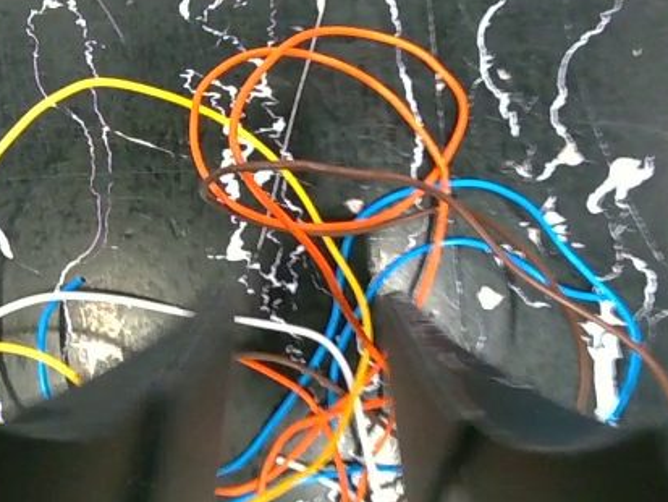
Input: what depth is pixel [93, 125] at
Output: 7.0 in.
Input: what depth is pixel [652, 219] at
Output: 7.6 in.
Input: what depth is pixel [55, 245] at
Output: 7.1 in.
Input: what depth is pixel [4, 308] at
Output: 6.7 in.
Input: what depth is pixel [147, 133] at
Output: 7.1 in.
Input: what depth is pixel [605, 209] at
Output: 7.5 in.
